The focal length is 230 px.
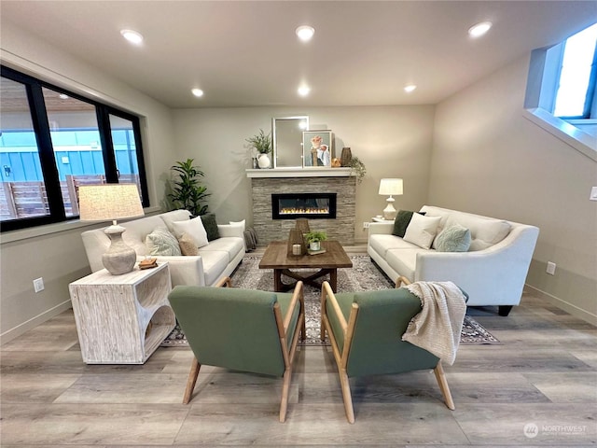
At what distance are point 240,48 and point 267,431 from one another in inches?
123

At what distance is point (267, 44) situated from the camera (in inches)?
90.9

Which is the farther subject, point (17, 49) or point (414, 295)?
point (17, 49)

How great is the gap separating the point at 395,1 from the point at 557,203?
2441 mm

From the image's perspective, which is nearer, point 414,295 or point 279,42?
point 414,295

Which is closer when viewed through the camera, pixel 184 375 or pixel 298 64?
pixel 184 375

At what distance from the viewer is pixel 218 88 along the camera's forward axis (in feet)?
11.3

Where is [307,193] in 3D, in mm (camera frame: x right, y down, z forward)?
(172, -588, 4535)

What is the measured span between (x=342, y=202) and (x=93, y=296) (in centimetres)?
384

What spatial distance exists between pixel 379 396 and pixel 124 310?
1768 mm

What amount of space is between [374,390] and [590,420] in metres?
1.11

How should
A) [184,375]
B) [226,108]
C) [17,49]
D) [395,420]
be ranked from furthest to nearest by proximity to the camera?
[226,108] → [17,49] → [184,375] → [395,420]

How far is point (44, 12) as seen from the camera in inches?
72.2

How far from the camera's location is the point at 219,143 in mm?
4570

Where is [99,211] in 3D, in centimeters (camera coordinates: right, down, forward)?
(-136, -9, 160)

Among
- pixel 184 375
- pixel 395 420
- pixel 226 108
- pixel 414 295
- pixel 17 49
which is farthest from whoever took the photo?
pixel 226 108

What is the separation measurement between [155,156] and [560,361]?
5314 millimetres

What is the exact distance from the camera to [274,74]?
9.82 feet

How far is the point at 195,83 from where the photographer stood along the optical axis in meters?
3.26

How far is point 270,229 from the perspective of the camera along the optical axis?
4.64 meters

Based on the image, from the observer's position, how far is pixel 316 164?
4422 mm

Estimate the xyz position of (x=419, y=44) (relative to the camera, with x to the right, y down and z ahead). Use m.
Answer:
(1.21, -1.80, 2.35)

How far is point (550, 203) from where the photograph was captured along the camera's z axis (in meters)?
2.39
